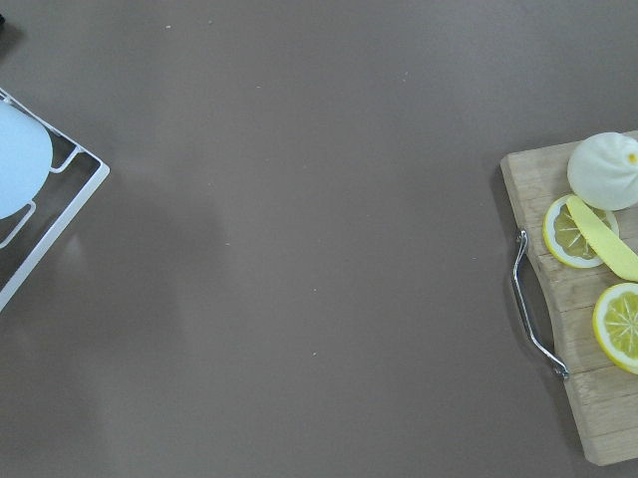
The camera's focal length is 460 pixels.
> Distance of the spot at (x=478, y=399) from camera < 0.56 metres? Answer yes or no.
Yes.
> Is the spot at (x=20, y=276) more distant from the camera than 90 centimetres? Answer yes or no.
No.
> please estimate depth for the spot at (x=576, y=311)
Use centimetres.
The spot at (x=576, y=311) sits about 34.4 centimetres away.
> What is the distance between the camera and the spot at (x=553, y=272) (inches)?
Somewhere near 13.7 inches.
